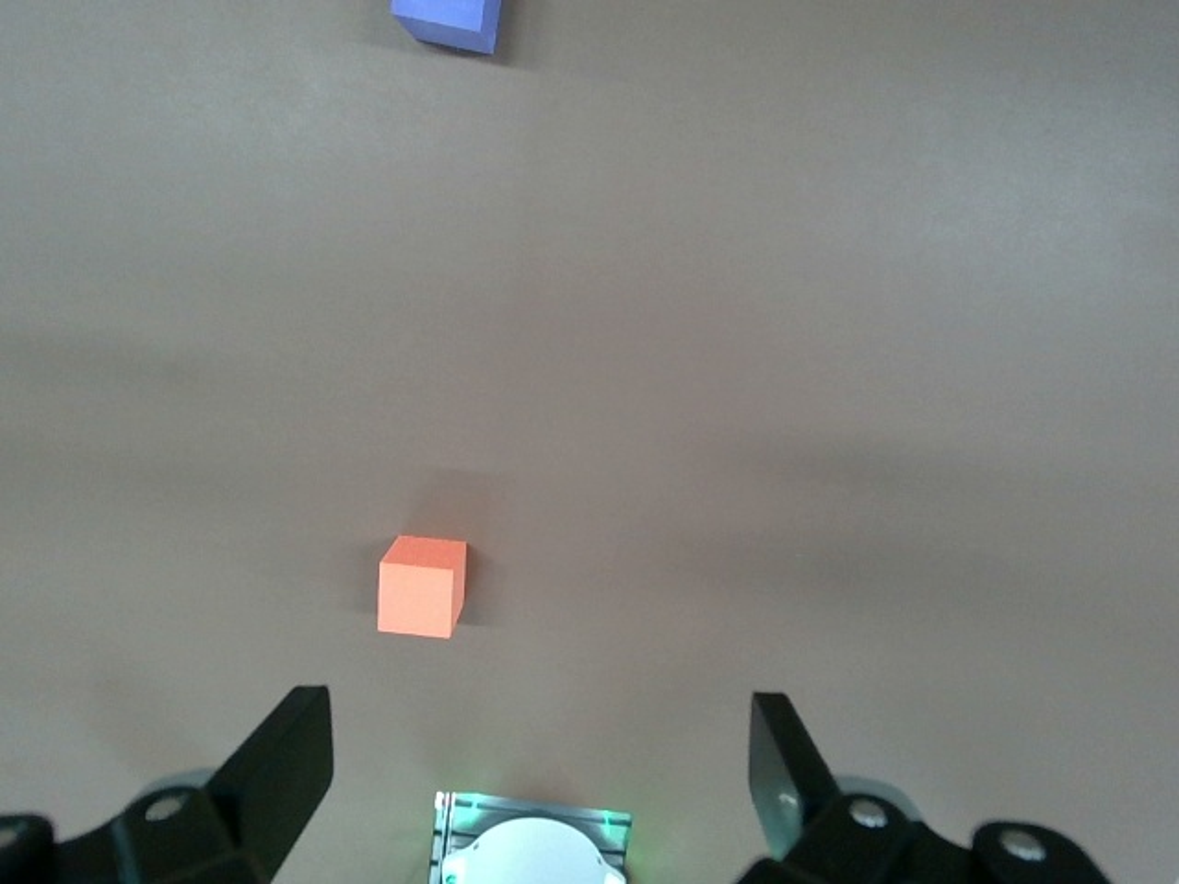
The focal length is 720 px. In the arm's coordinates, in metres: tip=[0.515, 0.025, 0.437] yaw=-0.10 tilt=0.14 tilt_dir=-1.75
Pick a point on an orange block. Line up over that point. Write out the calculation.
Orange block: pixel (424, 569)
Spot straight below the gripper: (580, 381)
Offset right in the image ≈ -0.127 m
Offset up in the image ≈ -0.141 m
Image right, in the arm's axes = (cos(yaw), sin(yaw)) = (cos(-0.10), sin(-0.10)) = (0.995, -0.100)
Image up, in the arm's axes = (-sin(yaw), cos(yaw)) = (0.100, 0.995)
Move = offset right × image right + offset up × image up = -0.127 × (0.995, -0.100) + (-0.141) × (0.100, 0.995) = (-0.140, -0.128) m
Target = tip + move = (0.515, 0.025) + (-0.140, -0.128) = (0.375, -0.103) m
Distance to move = √((-0.140)² + (-0.128)²) = 0.190 m
Lined up before the move (within 0.02 m)? 0.190 ≥ 0.02, so no
